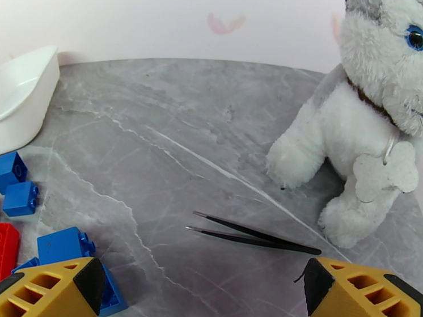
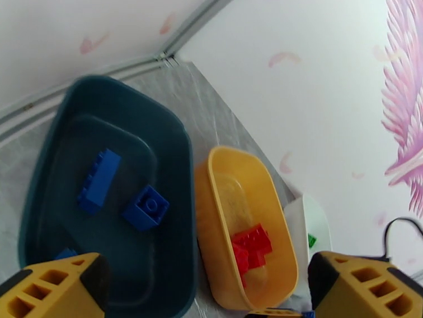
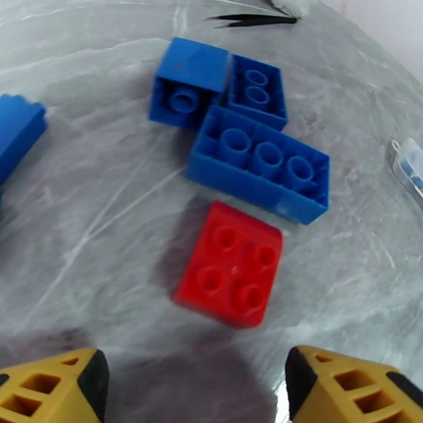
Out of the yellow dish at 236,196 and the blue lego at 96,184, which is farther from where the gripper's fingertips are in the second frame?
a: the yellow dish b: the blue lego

a

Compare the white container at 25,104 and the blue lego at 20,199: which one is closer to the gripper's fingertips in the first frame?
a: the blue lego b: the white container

a

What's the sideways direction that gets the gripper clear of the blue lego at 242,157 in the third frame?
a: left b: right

a

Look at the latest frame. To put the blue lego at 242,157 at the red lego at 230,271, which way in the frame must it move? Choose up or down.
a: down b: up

a

